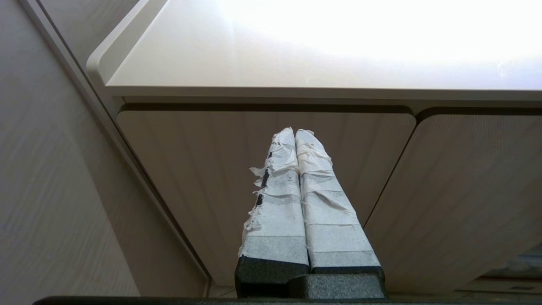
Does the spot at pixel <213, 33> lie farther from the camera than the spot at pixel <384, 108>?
yep
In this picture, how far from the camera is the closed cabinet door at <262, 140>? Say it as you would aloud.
thirty-six centimetres
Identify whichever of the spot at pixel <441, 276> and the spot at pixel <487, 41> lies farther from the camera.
the spot at pixel <441, 276>
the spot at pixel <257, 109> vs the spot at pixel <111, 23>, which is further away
the spot at pixel <111, 23>
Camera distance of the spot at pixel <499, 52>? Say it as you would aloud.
thirty-three centimetres
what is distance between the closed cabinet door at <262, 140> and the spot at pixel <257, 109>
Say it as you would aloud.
five centimetres
